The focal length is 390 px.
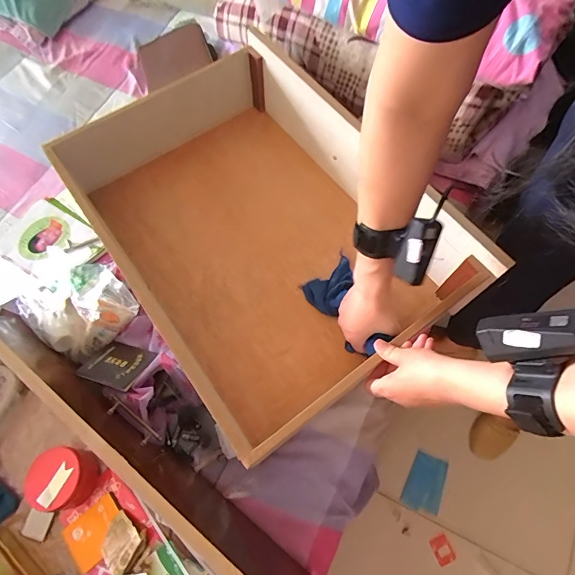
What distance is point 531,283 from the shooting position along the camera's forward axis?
77.0cm

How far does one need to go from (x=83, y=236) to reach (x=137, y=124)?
0.763 feet

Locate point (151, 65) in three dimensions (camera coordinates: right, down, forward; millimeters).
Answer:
(-322, -525, 912)

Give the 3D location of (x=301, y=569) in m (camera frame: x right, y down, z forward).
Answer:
(0.018, 0.369, 0.504)

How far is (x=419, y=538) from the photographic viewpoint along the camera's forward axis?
919mm

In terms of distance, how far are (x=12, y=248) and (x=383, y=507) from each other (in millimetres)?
1003

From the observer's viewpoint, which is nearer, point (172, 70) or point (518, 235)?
point (518, 235)

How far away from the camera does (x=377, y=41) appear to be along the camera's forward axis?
656 mm

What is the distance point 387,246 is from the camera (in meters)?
0.435

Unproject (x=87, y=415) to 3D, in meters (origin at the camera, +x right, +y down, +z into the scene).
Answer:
(-0.268, 0.171, 0.516)

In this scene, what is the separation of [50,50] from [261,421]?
1.111 meters

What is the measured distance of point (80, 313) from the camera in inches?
22.84

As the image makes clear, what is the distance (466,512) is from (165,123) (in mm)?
1096

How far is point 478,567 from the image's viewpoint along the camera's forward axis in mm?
891

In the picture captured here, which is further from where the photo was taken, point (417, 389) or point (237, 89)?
point (237, 89)

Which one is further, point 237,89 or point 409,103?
point 237,89

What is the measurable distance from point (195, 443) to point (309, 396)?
183 mm

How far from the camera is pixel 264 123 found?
2.620ft

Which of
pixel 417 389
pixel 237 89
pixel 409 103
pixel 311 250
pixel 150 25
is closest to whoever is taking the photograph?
pixel 409 103

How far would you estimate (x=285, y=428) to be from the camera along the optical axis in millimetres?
437

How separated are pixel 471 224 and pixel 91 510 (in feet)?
2.052

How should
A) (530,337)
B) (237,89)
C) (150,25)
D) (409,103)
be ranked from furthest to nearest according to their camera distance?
1. (150,25)
2. (237,89)
3. (409,103)
4. (530,337)

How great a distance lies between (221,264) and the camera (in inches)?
25.69
